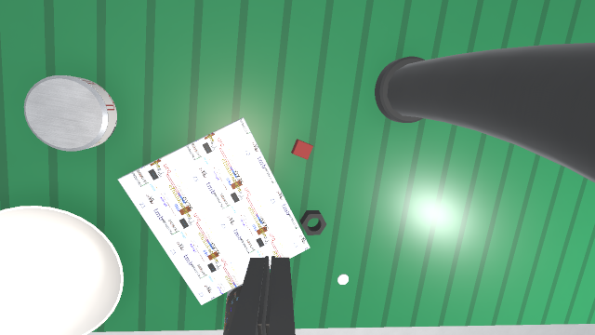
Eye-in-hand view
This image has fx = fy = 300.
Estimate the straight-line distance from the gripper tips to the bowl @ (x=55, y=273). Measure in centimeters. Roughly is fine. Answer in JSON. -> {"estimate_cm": 43}
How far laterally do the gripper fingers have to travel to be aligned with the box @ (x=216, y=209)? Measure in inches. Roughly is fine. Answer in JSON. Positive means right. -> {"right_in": -4}
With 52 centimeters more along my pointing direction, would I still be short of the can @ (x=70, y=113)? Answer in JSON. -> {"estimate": false}
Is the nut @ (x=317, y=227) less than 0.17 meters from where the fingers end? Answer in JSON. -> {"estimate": false}
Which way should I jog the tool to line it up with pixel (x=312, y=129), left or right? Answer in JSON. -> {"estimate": "right"}
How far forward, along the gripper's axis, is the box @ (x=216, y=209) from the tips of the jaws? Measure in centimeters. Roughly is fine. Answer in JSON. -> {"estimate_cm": 24}
